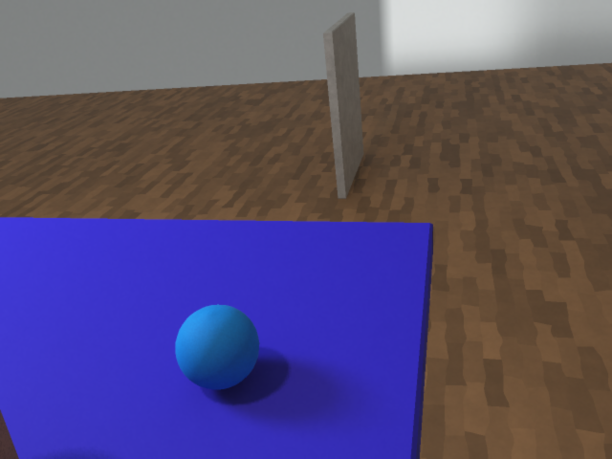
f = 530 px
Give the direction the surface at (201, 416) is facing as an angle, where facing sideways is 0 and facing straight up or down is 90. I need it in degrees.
90 degrees.
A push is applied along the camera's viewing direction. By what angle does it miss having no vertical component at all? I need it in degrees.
28 degrees.
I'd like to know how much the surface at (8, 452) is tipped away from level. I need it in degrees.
86 degrees.
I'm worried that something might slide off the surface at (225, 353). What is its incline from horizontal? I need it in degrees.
64 degrees.
